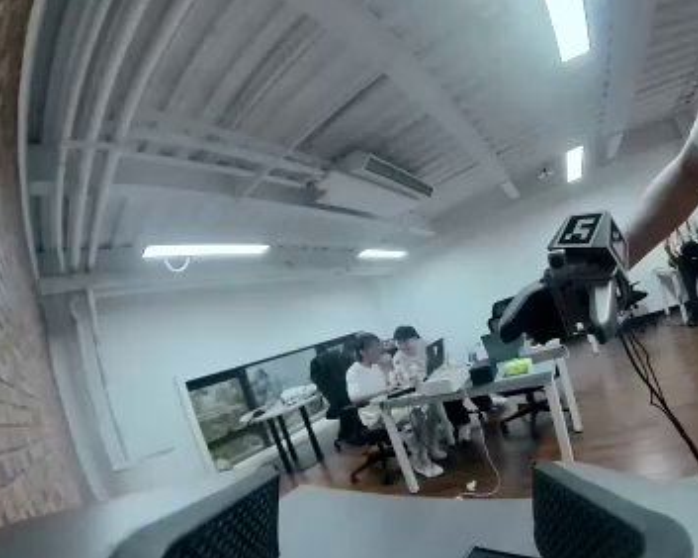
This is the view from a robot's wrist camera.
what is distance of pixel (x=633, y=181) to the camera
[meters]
2.997 meters
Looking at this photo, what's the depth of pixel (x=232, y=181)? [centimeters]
252.6 centimeters
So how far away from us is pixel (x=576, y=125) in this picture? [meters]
2.729 meters
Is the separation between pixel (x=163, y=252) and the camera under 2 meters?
no
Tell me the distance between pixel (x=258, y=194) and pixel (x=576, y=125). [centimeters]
357.6 centimeters
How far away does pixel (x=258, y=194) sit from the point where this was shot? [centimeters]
269.9 centimeters
